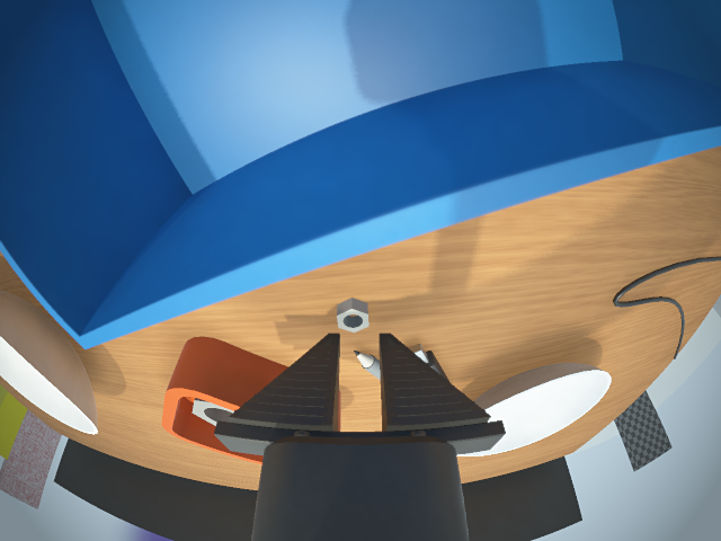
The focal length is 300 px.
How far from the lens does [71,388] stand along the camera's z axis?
11.8cm

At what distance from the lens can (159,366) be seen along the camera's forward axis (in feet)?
0.531

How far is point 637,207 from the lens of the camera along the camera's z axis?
3.83 inches

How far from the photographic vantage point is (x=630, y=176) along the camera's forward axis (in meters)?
0.088

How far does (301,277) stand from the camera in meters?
0.118

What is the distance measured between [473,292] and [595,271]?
0.227 feet

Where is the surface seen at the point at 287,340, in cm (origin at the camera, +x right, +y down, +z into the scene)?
(-3.5, 3.4, 14.2)

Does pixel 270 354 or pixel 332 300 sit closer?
pixel 332 300

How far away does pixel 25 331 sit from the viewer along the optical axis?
97 millimetres

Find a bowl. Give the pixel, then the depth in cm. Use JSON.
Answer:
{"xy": [541, 402], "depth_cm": 20.0}

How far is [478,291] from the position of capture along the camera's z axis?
12.5 centimetres

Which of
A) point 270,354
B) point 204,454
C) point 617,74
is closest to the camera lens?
point 617,74

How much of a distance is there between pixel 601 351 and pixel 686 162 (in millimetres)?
144

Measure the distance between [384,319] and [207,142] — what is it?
0.100 meters

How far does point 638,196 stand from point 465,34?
0.350ft

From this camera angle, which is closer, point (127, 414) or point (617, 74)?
point (617, 74)

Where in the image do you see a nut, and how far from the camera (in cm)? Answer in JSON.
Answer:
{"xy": [353, 320], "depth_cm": 13.0}

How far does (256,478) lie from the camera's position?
1.139ft

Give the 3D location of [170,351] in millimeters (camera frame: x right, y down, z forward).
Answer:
(-112, 47, 150)

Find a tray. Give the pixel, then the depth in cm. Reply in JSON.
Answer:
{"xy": [216, 383], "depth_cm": 12.4}
